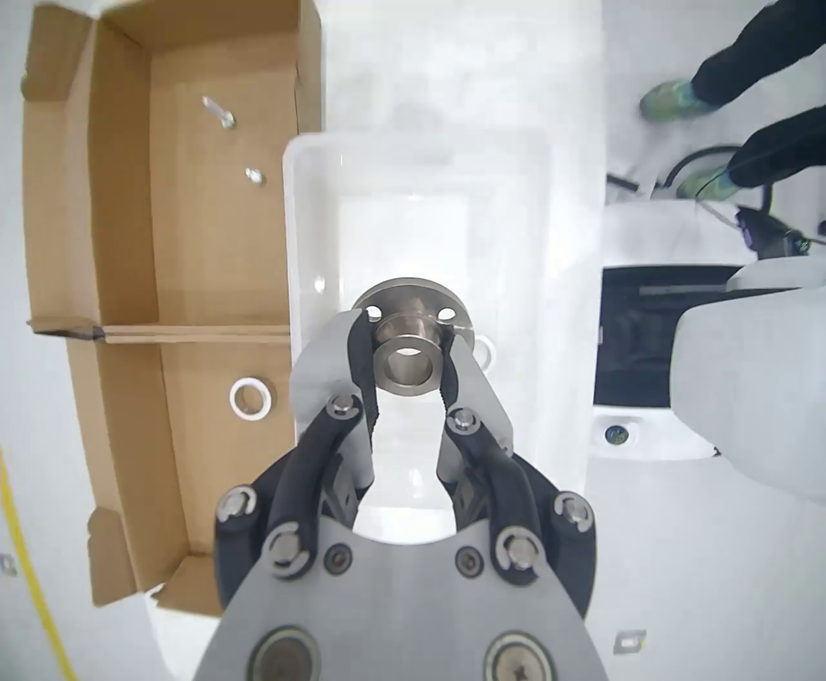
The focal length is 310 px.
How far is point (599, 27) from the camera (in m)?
0.28
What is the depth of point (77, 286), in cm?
29.7
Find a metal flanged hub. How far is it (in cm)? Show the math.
Location: (411, 313)
Endpoints: (401, 279), (434, 389)
Apparent size = √((434 − 401)² + (389 − 279)²) = 115 px
True size ≈ 4.6 cm
Depth = focal length × true size ÷ apparent size = 310 × 4.6 ÷ 115 = 12.4 cm
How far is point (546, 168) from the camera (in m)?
0.22
